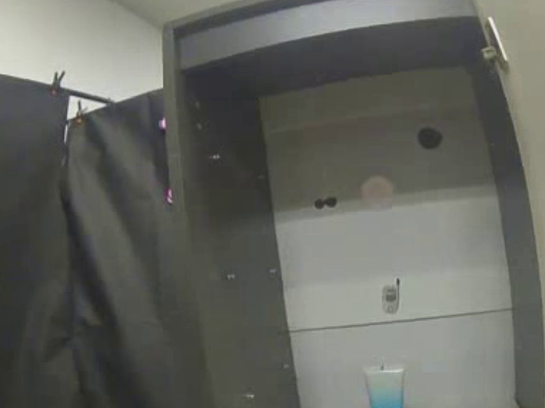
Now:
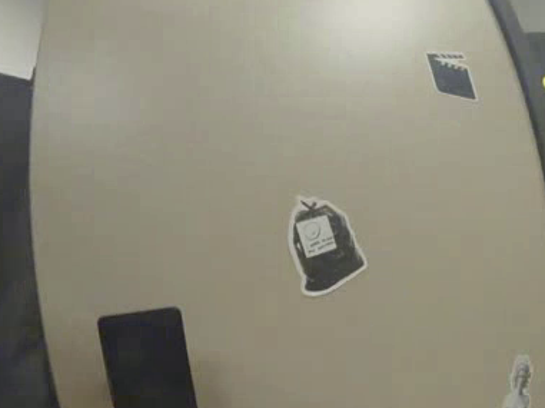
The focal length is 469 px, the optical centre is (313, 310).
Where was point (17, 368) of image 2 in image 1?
[49, 364]
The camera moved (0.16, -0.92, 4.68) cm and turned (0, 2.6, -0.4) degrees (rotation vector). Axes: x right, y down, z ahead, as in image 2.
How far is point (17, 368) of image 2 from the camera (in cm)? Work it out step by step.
Same point in image 1: (49, 364)
Lens distortion: too large to triangulate
Depth ≈ 96.5 cm
